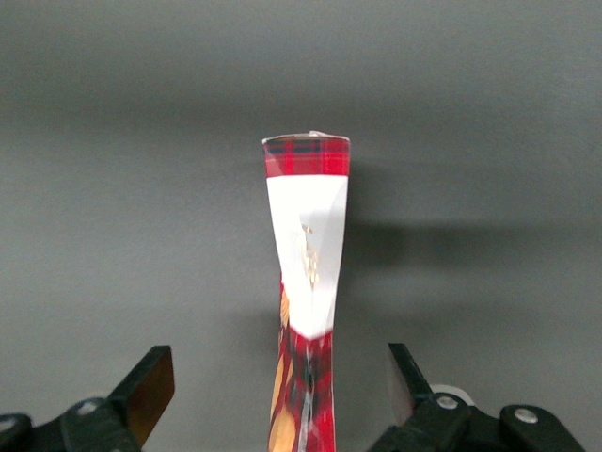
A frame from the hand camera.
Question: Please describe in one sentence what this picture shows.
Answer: A package with a red tartan pattern and a white panel stands upright against a plain grey background, with two dark gripper fingers visible at the lower left and lower right.

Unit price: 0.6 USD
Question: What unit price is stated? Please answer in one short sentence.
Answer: The stated unit price is 0.6 USD.

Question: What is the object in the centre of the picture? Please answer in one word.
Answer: Package

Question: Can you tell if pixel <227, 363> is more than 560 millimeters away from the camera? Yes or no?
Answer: No

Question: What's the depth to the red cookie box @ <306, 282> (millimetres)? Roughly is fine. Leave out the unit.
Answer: 169

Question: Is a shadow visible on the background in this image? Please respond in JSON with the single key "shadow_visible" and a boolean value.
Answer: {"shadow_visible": true}

